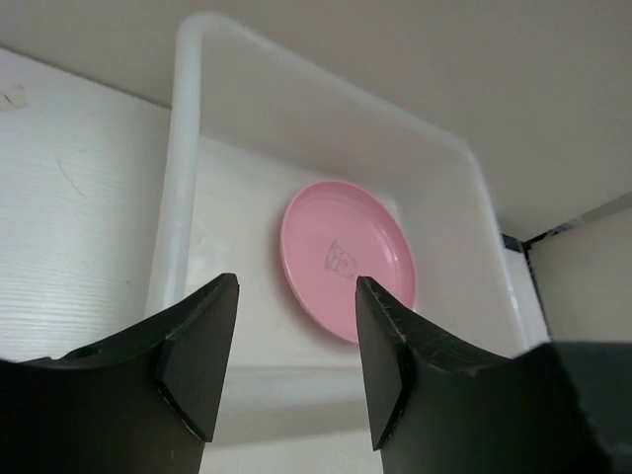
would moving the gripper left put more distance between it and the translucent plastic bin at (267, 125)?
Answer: No.
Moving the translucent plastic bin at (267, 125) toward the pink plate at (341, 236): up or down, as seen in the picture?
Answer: Down.
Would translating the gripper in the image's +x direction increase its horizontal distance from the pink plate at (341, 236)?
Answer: No.
